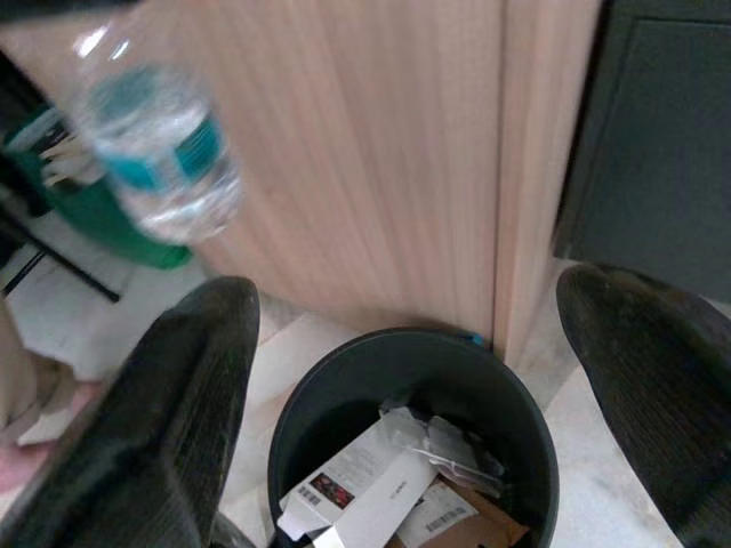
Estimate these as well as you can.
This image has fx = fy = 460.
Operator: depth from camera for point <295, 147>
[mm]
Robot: 404 millimeters
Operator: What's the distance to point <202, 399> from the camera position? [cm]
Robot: 6.6 centimeters
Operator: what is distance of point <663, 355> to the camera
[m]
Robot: 0.069 meters
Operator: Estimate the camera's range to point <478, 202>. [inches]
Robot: 13.6 inches
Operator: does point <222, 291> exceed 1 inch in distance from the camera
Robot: yes
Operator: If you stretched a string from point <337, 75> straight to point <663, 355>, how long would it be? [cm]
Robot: 27.8 centimeters
